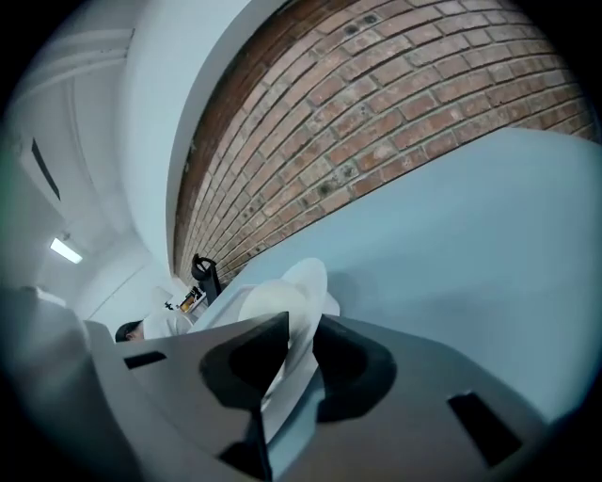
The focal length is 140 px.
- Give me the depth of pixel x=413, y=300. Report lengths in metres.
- The camera is 0.103 metres from pixel x=413, y=300.
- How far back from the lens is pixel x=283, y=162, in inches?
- About 18.1 inches.
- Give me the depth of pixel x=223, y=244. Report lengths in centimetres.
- The camera is 93.4 centimetres from pixel x=223, y=244.
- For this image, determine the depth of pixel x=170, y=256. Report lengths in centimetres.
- Looks like 172.4 centimetres.
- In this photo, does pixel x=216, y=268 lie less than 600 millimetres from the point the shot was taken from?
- no
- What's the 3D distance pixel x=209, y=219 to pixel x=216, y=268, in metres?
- It comes to 0.613 metres.
